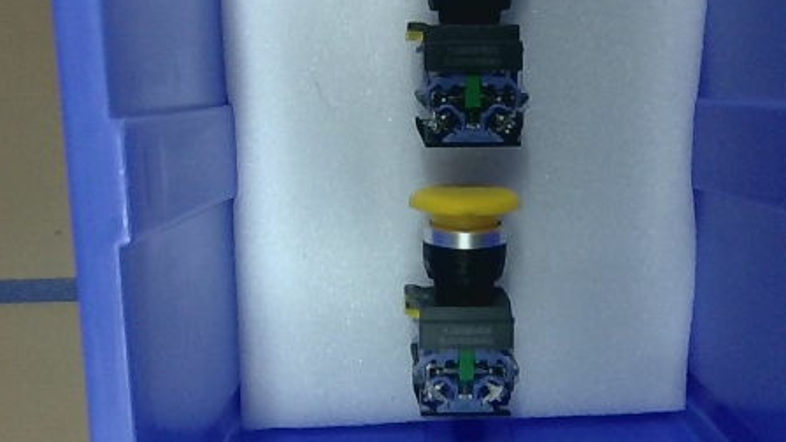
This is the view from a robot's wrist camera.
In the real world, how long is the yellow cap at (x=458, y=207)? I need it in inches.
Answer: 1.3 in
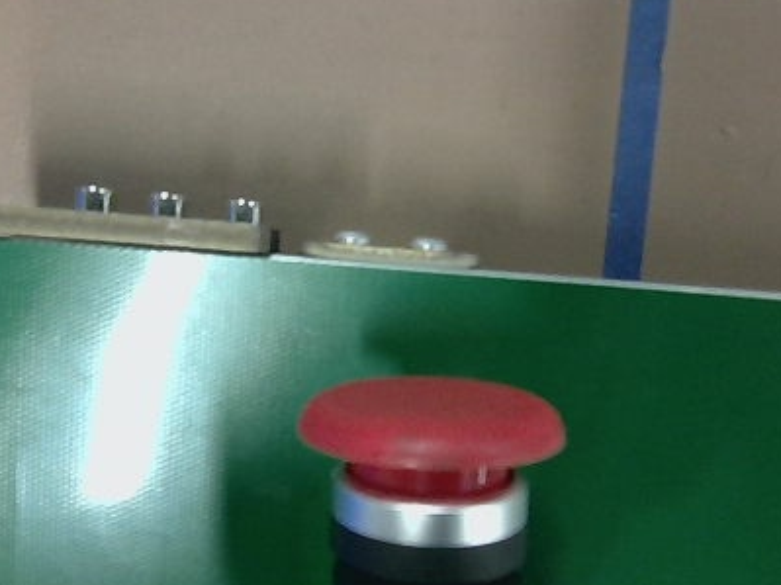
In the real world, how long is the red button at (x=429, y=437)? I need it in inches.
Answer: 1.7 in
